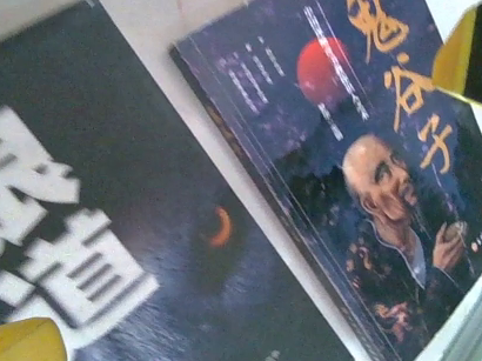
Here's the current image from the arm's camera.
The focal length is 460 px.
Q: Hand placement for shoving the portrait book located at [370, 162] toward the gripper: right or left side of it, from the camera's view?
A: right
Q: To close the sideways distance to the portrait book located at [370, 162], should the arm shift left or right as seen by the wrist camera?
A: right
